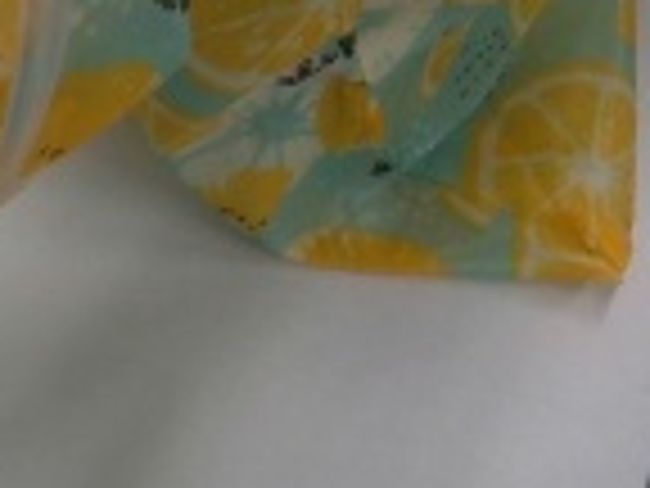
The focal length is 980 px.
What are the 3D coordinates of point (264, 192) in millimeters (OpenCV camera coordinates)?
(-12, -10, 194)

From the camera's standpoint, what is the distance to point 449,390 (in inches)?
8.06

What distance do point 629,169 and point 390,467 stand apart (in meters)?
0.08

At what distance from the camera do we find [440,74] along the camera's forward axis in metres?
0.19

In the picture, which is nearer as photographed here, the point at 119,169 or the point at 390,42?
the point at 390,42

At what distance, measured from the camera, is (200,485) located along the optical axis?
18.4cm

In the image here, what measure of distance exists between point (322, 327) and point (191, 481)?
42 mm

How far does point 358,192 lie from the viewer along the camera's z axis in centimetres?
20.8

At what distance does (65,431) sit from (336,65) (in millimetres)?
84

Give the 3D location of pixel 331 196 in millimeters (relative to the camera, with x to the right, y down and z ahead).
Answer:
(0, -9, 205)

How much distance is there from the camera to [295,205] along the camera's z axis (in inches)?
7.95

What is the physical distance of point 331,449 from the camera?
194 mm

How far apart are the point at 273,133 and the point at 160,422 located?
5.9 centimetres

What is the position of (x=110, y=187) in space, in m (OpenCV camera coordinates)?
(-0.046, -0.012, 0.209)

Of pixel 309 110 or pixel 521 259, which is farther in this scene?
pixel 521 259

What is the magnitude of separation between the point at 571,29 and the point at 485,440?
83 mm

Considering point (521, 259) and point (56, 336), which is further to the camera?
point (521, 259)

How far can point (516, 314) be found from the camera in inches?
8.47

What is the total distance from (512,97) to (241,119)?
0.216 ft

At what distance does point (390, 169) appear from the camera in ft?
0.67

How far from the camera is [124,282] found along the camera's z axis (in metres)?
0.20
